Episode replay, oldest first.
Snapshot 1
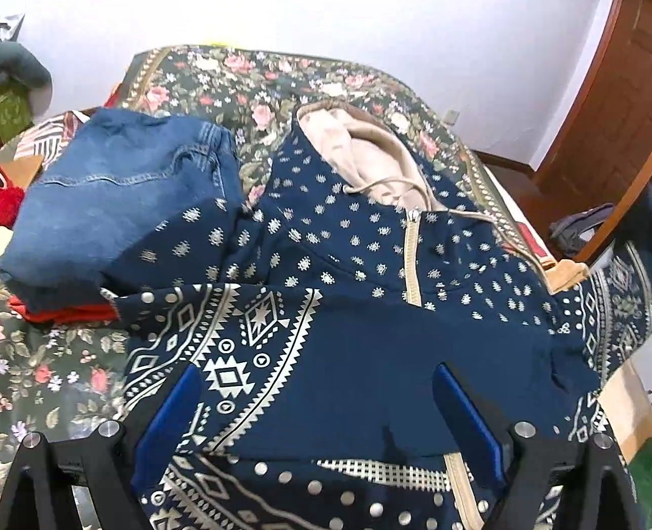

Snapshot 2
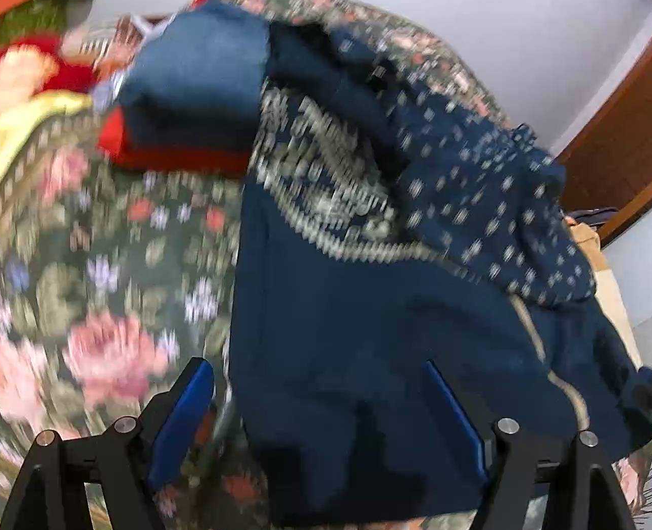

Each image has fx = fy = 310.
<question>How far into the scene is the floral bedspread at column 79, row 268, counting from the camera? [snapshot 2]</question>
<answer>approximately 6.1 inches</answer>
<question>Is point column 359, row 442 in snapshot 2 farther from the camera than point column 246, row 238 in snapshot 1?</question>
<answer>nope</answer>
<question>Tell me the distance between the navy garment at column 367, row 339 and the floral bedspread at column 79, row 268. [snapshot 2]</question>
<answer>approximately 7.6 inches</answer>
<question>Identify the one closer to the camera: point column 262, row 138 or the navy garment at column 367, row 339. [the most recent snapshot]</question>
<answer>the navy garment at column 367, row 339</answer>
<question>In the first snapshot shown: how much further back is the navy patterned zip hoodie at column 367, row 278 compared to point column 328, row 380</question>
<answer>approximately 2.4 inches</answer>
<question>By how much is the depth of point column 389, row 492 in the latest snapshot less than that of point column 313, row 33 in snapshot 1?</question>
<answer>37.5 inches</answer>
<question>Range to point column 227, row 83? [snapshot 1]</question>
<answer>approximately 18.4 inches</answer>
